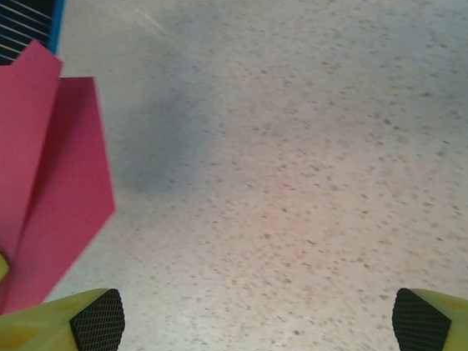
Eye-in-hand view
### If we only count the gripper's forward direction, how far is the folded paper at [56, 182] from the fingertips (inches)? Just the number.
4.9

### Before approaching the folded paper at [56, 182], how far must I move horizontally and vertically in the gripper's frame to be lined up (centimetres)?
left: 13.3 / down: 2.2

